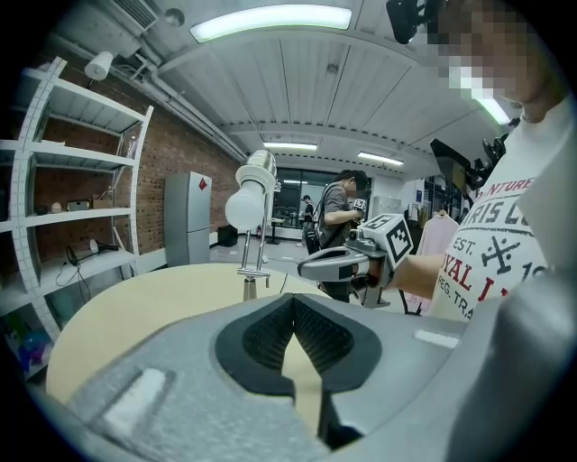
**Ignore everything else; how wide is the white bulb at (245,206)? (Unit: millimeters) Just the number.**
46

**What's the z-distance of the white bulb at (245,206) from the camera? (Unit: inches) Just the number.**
6.0

